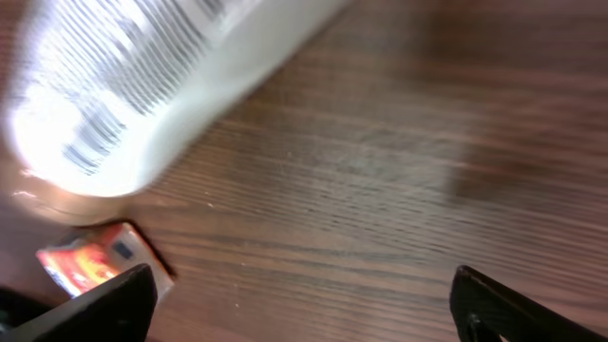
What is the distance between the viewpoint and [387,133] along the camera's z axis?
103 mm

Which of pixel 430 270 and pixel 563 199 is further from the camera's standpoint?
pixel 430 270

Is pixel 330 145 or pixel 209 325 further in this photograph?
pixel 209 325

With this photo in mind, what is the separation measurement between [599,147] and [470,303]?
0.056m

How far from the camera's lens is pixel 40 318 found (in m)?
0.062

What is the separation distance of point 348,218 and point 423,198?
1.25 inches

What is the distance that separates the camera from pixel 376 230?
0.416ft

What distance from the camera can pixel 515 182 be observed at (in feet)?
0.322

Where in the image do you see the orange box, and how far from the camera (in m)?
(90,261), 0.173 m

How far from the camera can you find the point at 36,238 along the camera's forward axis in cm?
24.8

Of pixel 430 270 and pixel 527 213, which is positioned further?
pixel 430 270

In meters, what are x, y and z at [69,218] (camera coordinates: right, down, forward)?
(-0.159, 0.034, 0.210)

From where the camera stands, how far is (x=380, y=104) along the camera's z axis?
99 mm

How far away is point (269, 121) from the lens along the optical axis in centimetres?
11.6

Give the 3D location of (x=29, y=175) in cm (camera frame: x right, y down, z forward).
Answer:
(-17.5, 0.4, 19.7)

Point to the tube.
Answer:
[162, 77]

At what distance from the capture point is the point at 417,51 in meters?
0.087

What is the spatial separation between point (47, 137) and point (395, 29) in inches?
7.32
